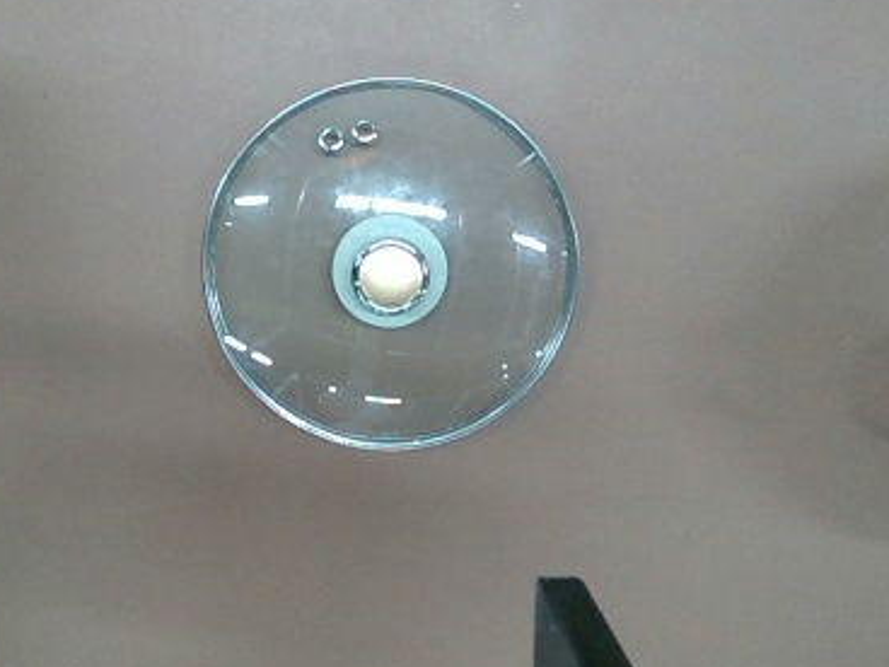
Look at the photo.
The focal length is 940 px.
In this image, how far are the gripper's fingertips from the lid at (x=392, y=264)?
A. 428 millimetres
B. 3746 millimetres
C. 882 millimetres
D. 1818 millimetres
A
